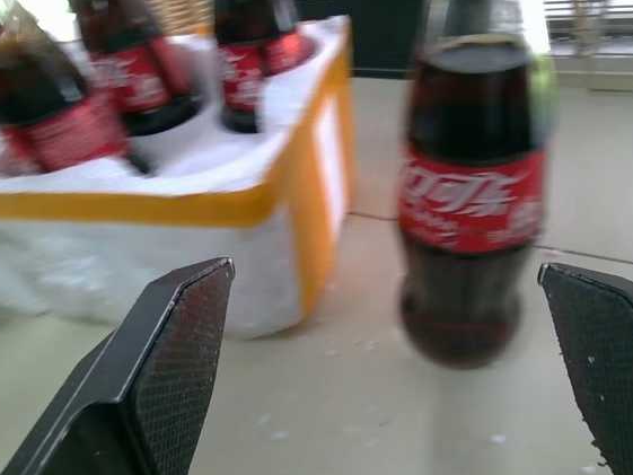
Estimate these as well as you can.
**Does the camera see the point at 346,340 from a shorter distance than the lone bottle at 472,183?
A. No
B. Yes**
A.

**What distance separates the point at 137,310 from the camera?
A. 1.6 in
B. 2.8 in**
B.

**How far off is the point at 70,110 from whoever took this picture?
A. 16.1 in
B. 33.9 in
C. 71.3 in
D. 7.6 in**
D.

**From where the camera sits, does the point at 302,128 lie nearer than the point at 581,287?
A. No
B. Yes**
A.

**What is the distance between the camera and the point at 242,138?
A. 9.5 in
B. 4.7 in
C. 19.2 in
D. 39.0 in**
A.

